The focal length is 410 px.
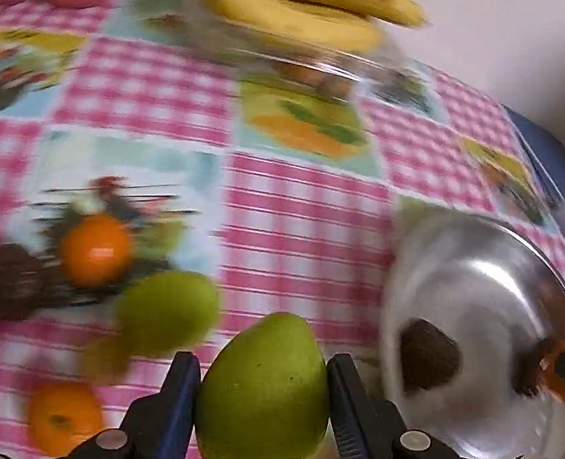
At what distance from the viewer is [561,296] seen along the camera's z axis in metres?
0.286

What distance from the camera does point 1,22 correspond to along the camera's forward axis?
0.272 metres

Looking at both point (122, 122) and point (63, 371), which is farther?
point (122, 122)

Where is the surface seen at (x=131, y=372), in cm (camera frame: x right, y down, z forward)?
(-7.1, 6.7, 17.5)

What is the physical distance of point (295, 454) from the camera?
0.093m

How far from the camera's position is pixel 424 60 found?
0.472m

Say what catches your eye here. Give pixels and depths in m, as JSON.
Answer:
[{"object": "green fruit", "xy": [169, 313], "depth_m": 0.165}, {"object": "green mango", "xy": [261, 416], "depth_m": 0.092}, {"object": "dark brown fruit", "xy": [0, 280], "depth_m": 0.148}, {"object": "steel bowl", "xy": [503, 267], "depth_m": 0.297}]

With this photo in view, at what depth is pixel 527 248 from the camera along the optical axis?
0.960ft

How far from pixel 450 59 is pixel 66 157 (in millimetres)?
470

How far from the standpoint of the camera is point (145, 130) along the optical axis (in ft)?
0.815

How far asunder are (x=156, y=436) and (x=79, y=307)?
133mm

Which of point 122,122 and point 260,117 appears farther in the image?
point 260,117

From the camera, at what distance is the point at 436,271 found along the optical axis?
0.272m

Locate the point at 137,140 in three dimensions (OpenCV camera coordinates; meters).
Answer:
(-0.091, -0.058, 0.243)

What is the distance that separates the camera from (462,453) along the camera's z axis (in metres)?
0.211

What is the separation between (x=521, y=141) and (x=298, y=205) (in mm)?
391

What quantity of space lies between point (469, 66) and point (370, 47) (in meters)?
0.242

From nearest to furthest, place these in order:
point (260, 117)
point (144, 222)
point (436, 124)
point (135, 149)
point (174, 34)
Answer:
point (144, 222)
point (135, 149)
point (260, 117)
point (174, 34)
point (436, 124)
